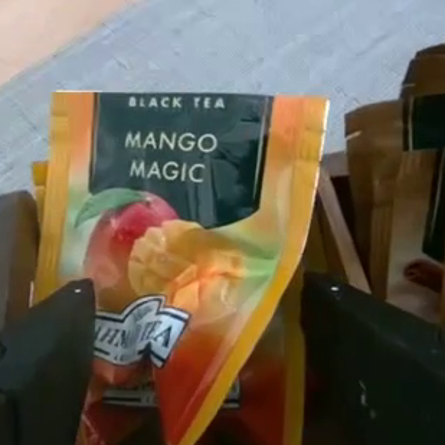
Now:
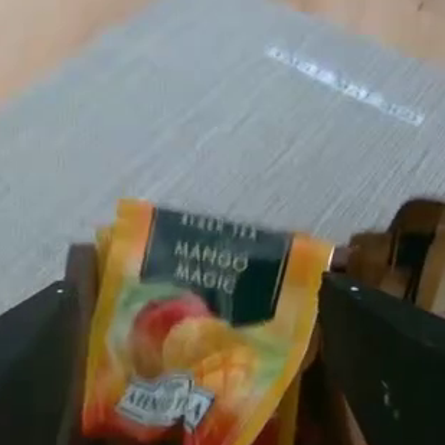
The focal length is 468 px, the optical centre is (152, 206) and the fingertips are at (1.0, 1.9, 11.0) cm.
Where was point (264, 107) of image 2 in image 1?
[400, 29]
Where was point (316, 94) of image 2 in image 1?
out of view
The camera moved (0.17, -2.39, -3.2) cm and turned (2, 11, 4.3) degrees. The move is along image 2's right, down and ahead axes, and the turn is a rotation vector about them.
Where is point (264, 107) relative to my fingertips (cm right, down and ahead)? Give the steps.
Same point in image 1: (400, 29)
Lens distortion: small
With the camera's turn undone = (400, 29) rotated by (-2, -11, -4.3) degrees = (280, 46)
Disparity in y = 46 - 107 = -61 px
Pixels from centre = 46 - 206 = -160 px
Depth = (focal length * move down - pixels from centre * move ahead) / disparity = (468 * (-2.39) - (-160) * (-3.2)) / (-61) = (-1118.52 - 512) / (-61) = -1630.52 / (-61) = 26.7 cm
Right of the camera = (x - centre x) * depth / focal length = (264 - 152) * 26.7 / 468 = 6.4 cm
Down from the camera = (y - centre y) * depth / focal length = (107 - 206) * 26.7 / 468 = -5.6 cm
Offset = (right, down, depth) - fingertips = (6.4, -5.6, 26.7) - (1.0, 1.9, 11.0) = (5.4, -7.5, 15.7) cm
Would the fingertips close on that exact spot? no
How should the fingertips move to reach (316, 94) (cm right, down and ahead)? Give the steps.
Same point in image 1: out of view, so can't triangulate
Depth by eye: about 26.8 cm
Right of the camera = (x - centre x) * depth / focal length = (316 - 152) * 26.8 / 468 = 9.4 cm
Down from the camera = (y - centre y) * depth / focal length = (94 - 206) * 26.8 / 468 = -6.4 cm
Offset = (right, down, depth) - fingertips = (9.4, -6.4, 26.8) - (1.0, 1.9, 11.0) = (8.4, -8.3, 15.8) cm
Would the fingertips close on that exact spot? no
